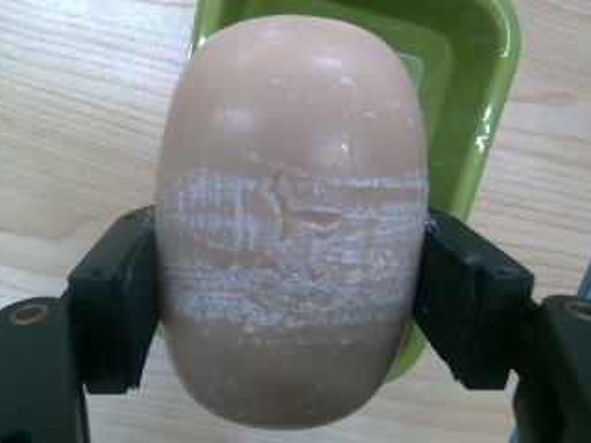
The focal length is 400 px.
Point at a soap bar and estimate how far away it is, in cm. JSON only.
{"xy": [294, 185], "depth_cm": 6.2}
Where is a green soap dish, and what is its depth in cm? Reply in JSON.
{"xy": [451, 37], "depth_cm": 12.7}
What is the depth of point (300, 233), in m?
0.064
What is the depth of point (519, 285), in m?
0.066
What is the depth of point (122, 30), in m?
0.140
